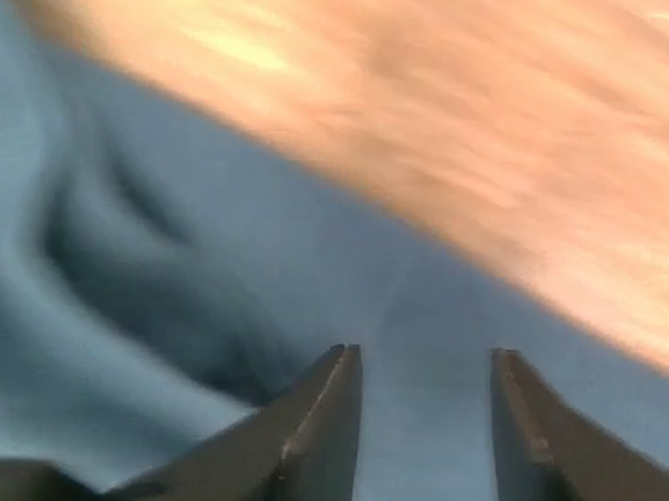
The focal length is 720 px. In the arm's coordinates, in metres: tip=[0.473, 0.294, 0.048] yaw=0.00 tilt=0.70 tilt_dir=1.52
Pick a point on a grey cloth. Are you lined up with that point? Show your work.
Grey cloth: at (93, 276)
Spot straight below the gripper: (419, 335)
Error right in the image: about -0.073 m
Error up in the image: about 0.015 m
Image right, in the arm's axes = (cos(yaw), sin(yaw)) = (cos(0.00), sin(0.00)) = (1.000, 0.000)
Image up, in the arm's axes = (-sin(yaw), cos(yaw)) = (0.000, 1.000)
Move = error right * image right + error up * image up = -0.073 * (1.000, 0.000) + 0.015 * (0.000, 1.000) = (-0.073, 0.015) m
New position = tip + move = (0.473, 0.294) + (-0.073, 0.015) = (0.400, 0.309) m
Length of the move = sqrt((-0.073)^2 + 0.015^2) = 0.075 m
Lined up (within 0.02 m)? 0.075 >= 0.02, so no
